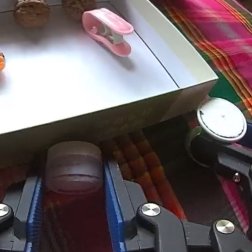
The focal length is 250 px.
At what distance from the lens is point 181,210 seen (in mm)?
137

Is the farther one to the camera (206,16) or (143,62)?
(206,16)

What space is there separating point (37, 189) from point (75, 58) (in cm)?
11.3

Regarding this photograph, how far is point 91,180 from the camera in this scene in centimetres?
10.4

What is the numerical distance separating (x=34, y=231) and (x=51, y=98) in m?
0.092

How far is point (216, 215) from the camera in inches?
5.59

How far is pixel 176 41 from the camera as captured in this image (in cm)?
17.6

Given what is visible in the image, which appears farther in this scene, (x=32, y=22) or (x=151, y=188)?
(x=32, y=22)

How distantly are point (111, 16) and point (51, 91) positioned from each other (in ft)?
0.247

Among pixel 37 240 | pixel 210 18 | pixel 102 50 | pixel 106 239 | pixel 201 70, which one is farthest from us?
pixel 210 18

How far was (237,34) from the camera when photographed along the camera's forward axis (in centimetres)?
28.7

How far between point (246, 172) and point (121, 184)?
0.219 feet

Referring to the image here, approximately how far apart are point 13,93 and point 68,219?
84 mm

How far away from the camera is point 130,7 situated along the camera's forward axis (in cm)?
20.8

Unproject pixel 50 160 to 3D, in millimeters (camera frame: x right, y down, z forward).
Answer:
(-33, 16, 107)

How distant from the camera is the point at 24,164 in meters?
0.121

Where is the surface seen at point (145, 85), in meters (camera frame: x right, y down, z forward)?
(0.015, -0.029, 0.179)

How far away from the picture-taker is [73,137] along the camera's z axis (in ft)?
0.390

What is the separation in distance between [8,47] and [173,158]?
13.9 centimetres

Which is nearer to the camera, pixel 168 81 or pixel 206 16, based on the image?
pixel 168 81

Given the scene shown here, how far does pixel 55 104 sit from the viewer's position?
0.148 m

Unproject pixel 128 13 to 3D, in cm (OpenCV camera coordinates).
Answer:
(0.5, -10.3, 21.3)

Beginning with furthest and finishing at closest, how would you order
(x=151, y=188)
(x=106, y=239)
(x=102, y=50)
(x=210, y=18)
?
(x=210, y=18), (x=102, y=50), (x=151, y=188), (x=106, y=239)
